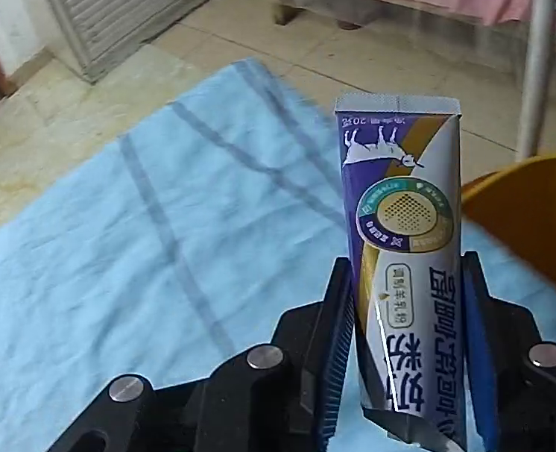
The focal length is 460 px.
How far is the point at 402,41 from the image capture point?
57.79 inches

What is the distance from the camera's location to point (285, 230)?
0.732ft

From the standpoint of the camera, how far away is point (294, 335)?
0.094 metres

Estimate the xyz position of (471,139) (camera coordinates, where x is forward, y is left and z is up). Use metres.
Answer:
(1.153, -0.524, 0.232)

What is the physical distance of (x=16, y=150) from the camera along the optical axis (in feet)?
5.777

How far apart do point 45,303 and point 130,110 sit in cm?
155.5

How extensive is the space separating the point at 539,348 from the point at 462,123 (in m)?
1.254

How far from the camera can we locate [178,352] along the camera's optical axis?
20.5cm

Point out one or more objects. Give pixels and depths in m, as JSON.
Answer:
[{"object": "blue cloth", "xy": [52, 285], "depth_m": 0.246}]

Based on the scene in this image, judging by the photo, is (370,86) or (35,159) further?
(35,159)

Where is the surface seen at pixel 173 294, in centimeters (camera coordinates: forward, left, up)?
(22.2, 5.3, -3.4)

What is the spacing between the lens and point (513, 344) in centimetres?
7.9

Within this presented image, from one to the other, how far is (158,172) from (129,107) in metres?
1.547

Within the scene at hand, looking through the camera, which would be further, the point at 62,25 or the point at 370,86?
the point at 62,25

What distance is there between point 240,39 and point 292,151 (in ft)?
5.398

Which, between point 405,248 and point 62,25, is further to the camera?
point 62,25

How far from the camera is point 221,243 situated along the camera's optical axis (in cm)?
23.0

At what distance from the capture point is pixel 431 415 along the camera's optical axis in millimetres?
96
